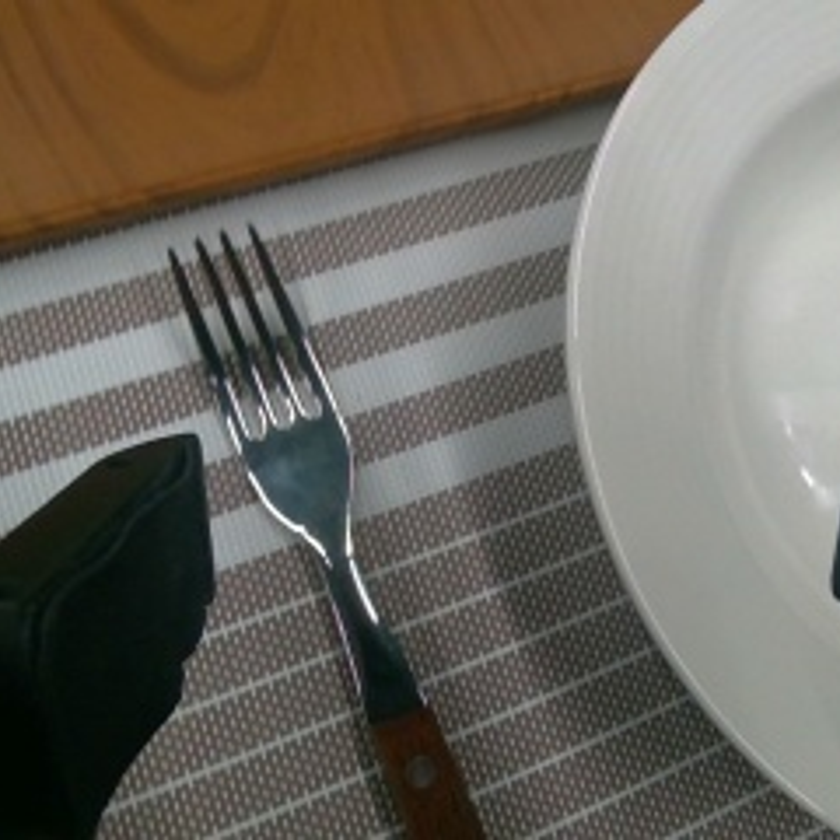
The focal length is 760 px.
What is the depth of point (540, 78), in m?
0.191
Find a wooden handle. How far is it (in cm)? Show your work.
Position in the image: (418, 768)
Edges: (395, 793), (456, 769)
Span in pixels = √((456 - 395)² + (793 - 769)²) = 66 px
Real span ≈ 1.3 cm
Distance from the camera = focal length × real span / span in pixels = 760 × 1.3 / 66 = 15.0 cm
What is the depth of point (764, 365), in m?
0.180
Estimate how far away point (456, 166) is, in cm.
18.5
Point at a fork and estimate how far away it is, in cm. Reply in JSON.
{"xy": [274, 400], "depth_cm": 16.9}
